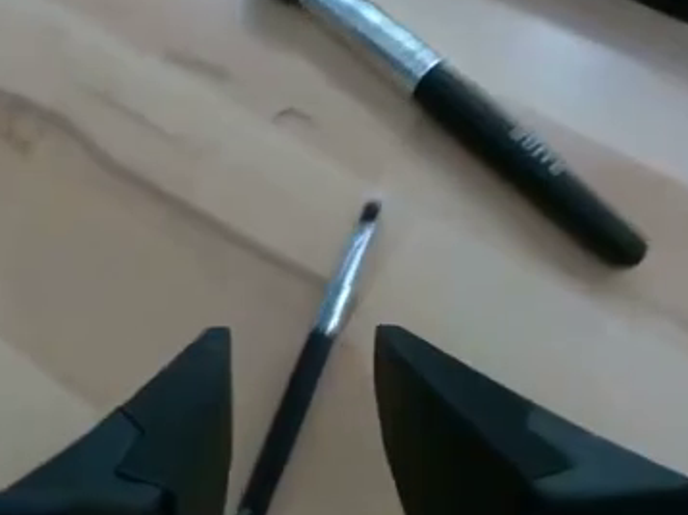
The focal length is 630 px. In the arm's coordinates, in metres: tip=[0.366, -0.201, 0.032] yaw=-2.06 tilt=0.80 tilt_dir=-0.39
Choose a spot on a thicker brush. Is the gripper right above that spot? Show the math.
Thicker brush: at (471, 103)
Where the gripper would land: (317, 402)
Error right in the image: about 0.043 m
Error up in the image: about 0.075 m
Image right, in the arm's axes = (cos(yaw), sin(yaw)) = (cos(-2.06), sin(-2.06)) = (-0.470, -0.883)
Image up, in the arm's axes = (-sin(yaw), cos(yaw)) = (0.883, -0.470)
Move = error right * image right + error up * image up = 0.043 * (-0.470, -0.883) + 0.075 * (0.883, -0.470) = (0.046, -0.073) m
Target = tip + move = (0.366, -0.201) + (0.046, -0.073) = (0.412, -0.274) m
Distance to move = sqrt(0.046^2 + (-0.073)^2) = 0.086 m
Lined up (within 0.02 m)? 0.086 >= 0.02, so no
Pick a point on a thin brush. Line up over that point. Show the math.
Thin brush: at (315, 353)
Where the gripper would land: (317, 402)
Error right in the image: about 0.000 m
Error up in the image: about 0.011 m
Image right, in the arm's axes = (cos(yaw), sin(yaw)) = (cos(-2.06), sin(-2.06)) = (-0.470, -0.883)
Image up, in the arm's axes = (-sin(yaw), cos(yaw)) = (0.883, -0.470)
Move = error right * image right + error up * image up = 0.000 * (-0.470, -0.883) + 0.011 * (0.883, -0.470) = (0.010, -0.005) m
Target = tip + move = (0.366, -0.201) + (0.010, -0.005) = (0.376, -0.206) m
Distance to move = sqrt(0.010^2 + (-0.005)^2) = 0.011 m
Lined up to begin with (within 0.02 m)? 0.011 < 0.02, so yes
